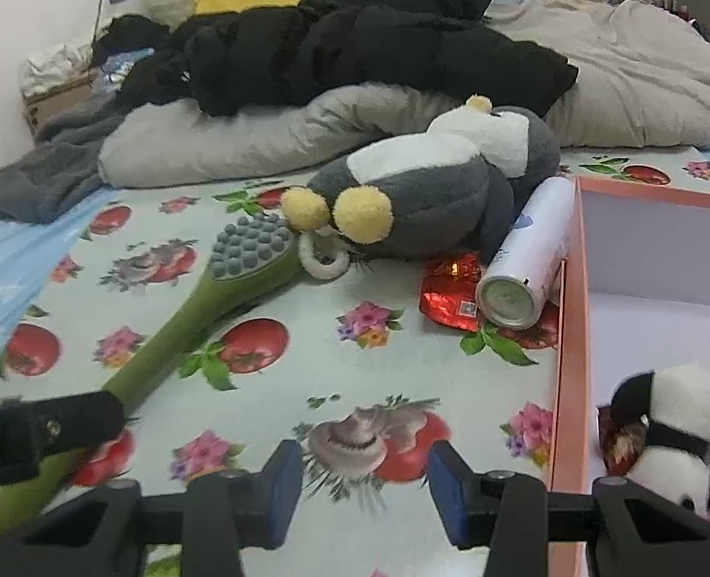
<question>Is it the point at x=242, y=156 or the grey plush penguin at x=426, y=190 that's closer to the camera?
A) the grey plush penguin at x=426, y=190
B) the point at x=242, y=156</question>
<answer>A)</answer>
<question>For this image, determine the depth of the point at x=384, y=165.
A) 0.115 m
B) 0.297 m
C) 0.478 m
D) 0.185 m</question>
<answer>C)</answer>
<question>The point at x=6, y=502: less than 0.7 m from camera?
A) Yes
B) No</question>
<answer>A)</answer>
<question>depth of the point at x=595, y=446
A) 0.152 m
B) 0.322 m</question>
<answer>B)</answer>
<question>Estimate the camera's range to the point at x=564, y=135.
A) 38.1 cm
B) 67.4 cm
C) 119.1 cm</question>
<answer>B)</answer>
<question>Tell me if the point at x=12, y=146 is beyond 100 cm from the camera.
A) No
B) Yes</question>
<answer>B)</answer>
